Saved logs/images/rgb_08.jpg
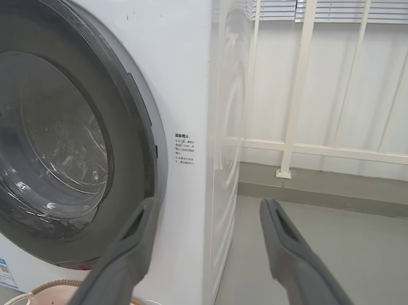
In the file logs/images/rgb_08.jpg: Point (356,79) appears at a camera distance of 127.4 cm.
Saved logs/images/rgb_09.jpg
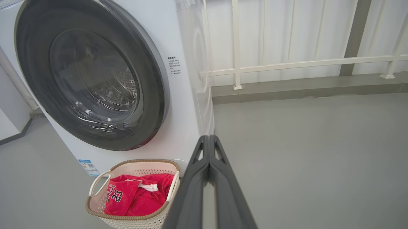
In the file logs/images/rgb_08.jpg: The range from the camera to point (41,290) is 54.8 cm.
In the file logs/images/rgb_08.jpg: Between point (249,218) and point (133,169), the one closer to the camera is point (133,169).
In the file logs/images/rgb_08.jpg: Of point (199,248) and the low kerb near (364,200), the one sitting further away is the low kerb near (364,200).
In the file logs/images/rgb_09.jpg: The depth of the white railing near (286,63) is 129.8 cm.
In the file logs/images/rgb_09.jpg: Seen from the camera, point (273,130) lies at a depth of 96.7 cm.
